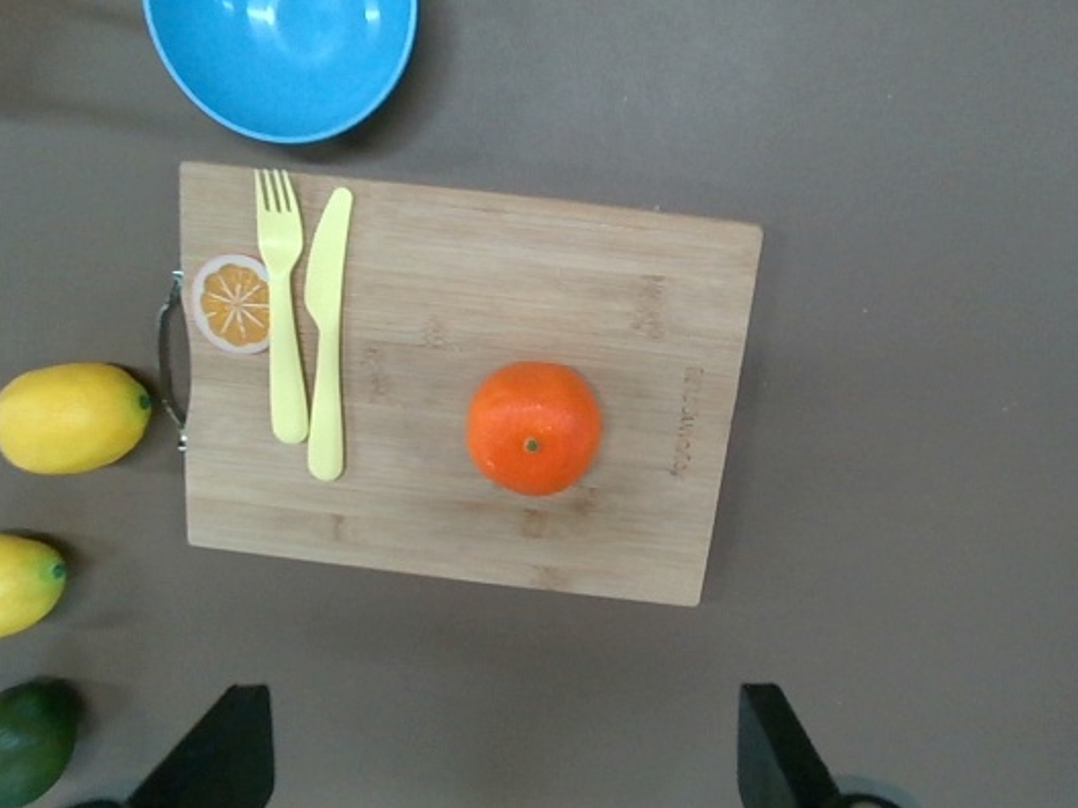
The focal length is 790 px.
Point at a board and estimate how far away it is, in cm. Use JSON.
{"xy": [654, 333], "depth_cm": 45.4}
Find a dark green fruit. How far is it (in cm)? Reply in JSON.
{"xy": [17, 743], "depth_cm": 49.6}
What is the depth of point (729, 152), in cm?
43.7
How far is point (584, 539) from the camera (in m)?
0.488
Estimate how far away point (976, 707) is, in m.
0.517
